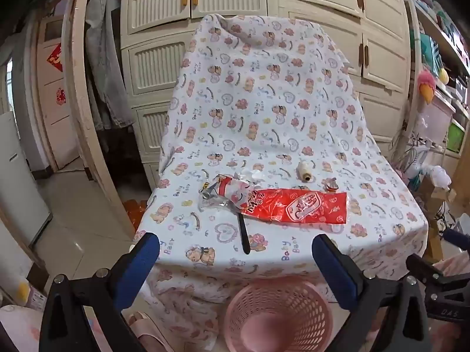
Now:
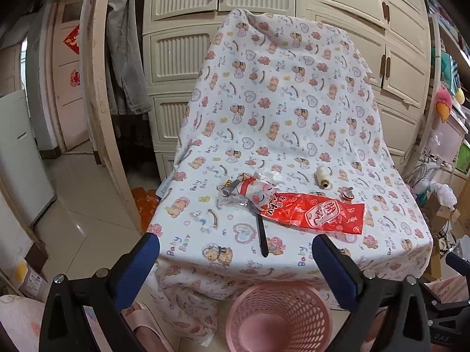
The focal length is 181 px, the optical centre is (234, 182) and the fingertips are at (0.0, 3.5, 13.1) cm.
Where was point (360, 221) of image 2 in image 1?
[343, 210]
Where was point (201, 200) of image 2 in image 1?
[184, 204]
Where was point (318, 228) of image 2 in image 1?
[301, 221]
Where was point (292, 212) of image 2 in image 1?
[272, 208]
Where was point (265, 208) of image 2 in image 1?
[245, 206]
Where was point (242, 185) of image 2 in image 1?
[220, 185]
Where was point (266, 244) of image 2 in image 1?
[247, 242]
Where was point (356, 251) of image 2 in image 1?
[344, 241]
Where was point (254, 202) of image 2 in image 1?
[233, 201]
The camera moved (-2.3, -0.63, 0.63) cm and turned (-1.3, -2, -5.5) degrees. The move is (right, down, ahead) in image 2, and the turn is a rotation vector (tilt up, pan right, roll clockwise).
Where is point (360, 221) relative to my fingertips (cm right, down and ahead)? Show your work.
Same point in image 1: (343, 210)
Lens distortion: too large to triangulate
Depth by eye ≈ 20.4 cm
Right of the camera ≈ 17.7 cm
Down from the camera ≈ 5.5 cm
From the fingertips = (right, down, depth) - fingertips = (17.7, 5.5, 20.4) - (0.0, 3.5, 13.1) = (17.7, 2.0, 7.3) cm
Between the fingers? no
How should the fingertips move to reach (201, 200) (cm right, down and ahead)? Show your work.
Same point in image 1: (184, 204)
Lens distortion: too large to triangulate
Depth by eye ≈ 29.2 cm
Right of the camera = (x - centre x) · depth / focal length = (201 - 234) · 29.2 / 181 = -5.3 cm
Down from the camera = (y - centre y) · depth / focal length = (200 - 182) · 29.2 / 181 = 2.9 cm
From the fingertips = (right, down, depth) - fingertips = (-5.3, 2.9, 29.2) - (0.0, 3.5, 13.1) = (-5.3, -0.6, 16.1) cm
Between the fingers? no
